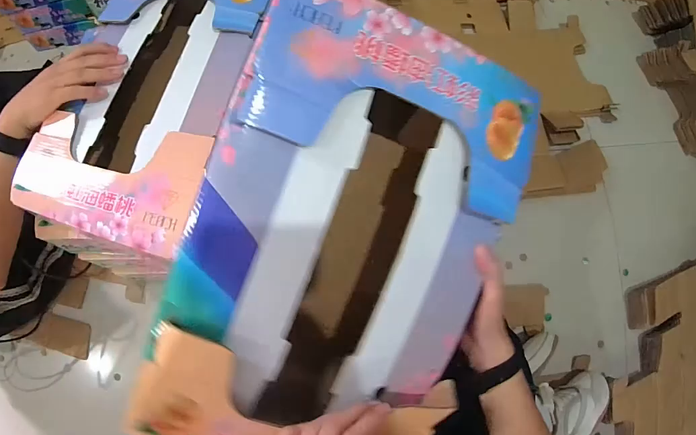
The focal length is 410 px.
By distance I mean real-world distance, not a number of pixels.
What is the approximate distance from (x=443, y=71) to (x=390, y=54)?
0.047 metres

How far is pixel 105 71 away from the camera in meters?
0.412

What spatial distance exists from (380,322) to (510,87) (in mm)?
225

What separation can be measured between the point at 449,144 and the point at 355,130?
8.0 centimetres

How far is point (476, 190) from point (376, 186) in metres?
0.108

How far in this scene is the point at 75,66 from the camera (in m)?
0.384

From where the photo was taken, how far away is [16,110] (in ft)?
1.221

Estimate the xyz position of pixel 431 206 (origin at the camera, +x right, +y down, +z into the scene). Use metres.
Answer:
(0.066, -0.008, 0.321)

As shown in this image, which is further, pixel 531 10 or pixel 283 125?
pixel 531 10

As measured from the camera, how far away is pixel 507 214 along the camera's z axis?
33.1 cm

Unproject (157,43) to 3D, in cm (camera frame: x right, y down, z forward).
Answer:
(-29.4, -26.6, 55.0)

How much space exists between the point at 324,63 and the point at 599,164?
782 millimetres

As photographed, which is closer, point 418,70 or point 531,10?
point 418,70

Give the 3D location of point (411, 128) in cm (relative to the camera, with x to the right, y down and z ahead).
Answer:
(6.4, -8.6, 39.7)

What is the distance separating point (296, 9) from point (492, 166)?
19.9 centimetres

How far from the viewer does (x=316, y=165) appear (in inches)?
11.41

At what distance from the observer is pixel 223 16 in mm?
452

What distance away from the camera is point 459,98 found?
31.4 centimetres

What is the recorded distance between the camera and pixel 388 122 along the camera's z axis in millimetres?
389

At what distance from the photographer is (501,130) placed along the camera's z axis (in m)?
0.329
